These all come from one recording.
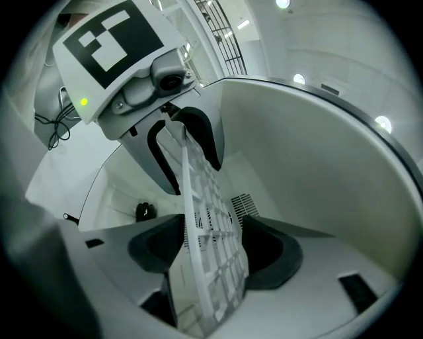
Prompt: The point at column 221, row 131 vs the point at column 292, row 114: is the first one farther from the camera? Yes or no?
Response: Yes

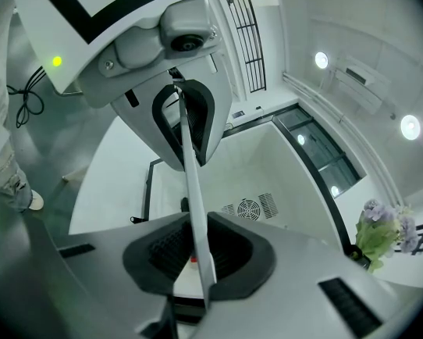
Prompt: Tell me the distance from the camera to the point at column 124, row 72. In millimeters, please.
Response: 59 mm

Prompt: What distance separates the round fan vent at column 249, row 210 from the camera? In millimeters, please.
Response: 416 mm

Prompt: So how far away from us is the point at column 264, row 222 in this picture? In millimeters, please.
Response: 393 mm

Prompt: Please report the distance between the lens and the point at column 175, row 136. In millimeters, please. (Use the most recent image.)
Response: 118 mm

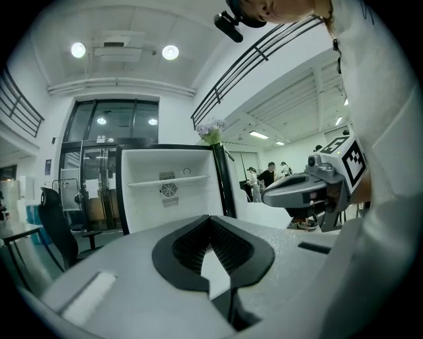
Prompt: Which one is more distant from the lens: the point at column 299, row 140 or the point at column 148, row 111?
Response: The point at column 299, row 140

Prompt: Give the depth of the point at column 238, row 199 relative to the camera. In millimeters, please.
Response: 485 mm

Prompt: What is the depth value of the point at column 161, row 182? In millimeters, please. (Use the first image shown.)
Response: 109 mm

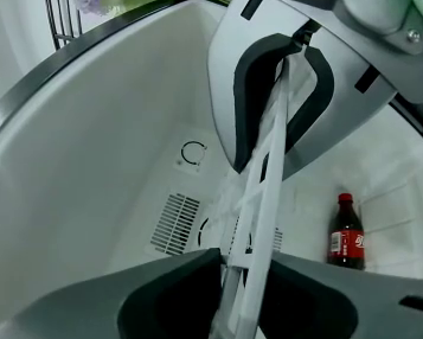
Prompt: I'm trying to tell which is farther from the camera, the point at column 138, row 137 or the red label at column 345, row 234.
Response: The red label at column 345, row 234

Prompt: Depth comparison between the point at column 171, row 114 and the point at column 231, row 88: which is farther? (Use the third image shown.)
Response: The point at column 171, row 114

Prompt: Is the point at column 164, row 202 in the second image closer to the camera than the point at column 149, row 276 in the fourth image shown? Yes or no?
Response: No

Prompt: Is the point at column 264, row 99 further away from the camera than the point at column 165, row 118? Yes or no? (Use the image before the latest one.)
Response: No

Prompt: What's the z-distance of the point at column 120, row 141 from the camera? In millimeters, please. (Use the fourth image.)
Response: 152 mm

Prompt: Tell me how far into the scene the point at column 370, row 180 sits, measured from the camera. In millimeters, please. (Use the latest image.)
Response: 273 mm

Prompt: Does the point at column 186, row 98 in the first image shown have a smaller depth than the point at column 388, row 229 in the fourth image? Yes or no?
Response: Yes

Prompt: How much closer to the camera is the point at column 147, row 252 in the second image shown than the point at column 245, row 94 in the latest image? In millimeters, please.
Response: 59 mm

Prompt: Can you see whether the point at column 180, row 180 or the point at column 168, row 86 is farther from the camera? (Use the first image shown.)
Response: The point at column 180, row 180

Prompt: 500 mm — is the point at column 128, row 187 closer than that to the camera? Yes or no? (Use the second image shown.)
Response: Yes

